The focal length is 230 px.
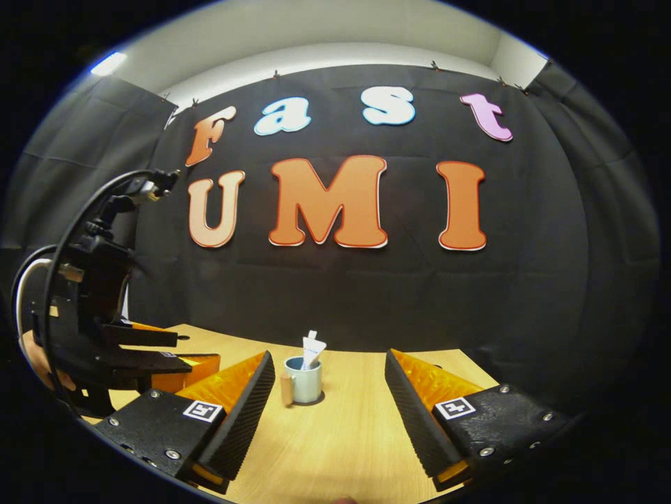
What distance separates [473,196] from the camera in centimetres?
54.3

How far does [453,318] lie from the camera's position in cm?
58.7

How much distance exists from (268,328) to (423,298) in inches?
20.54

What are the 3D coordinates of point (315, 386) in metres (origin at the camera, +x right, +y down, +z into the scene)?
(-0.037, 0.306, 0.371)

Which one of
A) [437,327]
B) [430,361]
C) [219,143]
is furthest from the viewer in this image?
[219,143]

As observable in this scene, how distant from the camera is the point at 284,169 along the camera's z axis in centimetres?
65.2

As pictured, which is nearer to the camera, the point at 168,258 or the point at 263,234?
the point at 263,234

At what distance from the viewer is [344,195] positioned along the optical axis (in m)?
0.615

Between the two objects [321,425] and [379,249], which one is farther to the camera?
[379,249]

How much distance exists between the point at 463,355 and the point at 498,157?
0.730m

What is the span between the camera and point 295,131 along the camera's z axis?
0.659 meters

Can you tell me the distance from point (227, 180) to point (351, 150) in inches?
17.75

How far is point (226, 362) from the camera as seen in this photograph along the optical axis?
20.71 inches

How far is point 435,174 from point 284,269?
0.558m

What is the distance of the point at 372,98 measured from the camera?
2.001ft

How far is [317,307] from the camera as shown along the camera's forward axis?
667 mm

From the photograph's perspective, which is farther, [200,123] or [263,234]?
[200,123]

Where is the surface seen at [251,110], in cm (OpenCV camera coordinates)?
(-33.7, -66.9, 70.1)

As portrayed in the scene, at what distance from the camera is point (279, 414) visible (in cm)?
30.5

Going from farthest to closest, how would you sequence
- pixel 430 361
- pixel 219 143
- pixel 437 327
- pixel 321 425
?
pixel 219 143 > pixel 437 327 > pixel 430 361 > pixel 321 425

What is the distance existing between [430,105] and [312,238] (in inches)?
26.97

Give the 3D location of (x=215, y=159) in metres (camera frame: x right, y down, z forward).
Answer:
(-0.470, -0.423, 0.723)

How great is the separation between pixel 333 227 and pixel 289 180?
22.1cm
